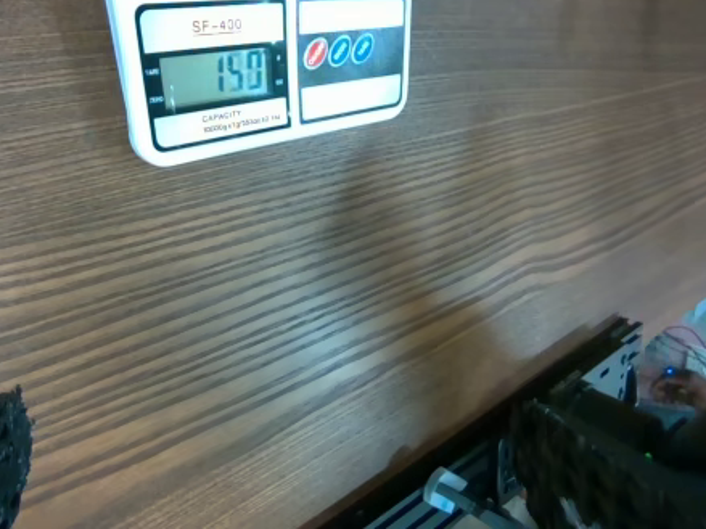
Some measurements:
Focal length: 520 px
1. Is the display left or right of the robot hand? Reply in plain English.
For the display, it's left.
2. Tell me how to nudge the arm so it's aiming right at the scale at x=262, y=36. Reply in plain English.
9mm to the left and 53mm up should do it.
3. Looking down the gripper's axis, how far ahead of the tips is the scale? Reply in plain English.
Around 165mm forward.
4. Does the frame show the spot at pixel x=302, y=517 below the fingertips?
Yes.
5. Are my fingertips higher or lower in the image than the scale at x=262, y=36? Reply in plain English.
In the image, the fingertips appear lower than the scale at x=262, y=36.
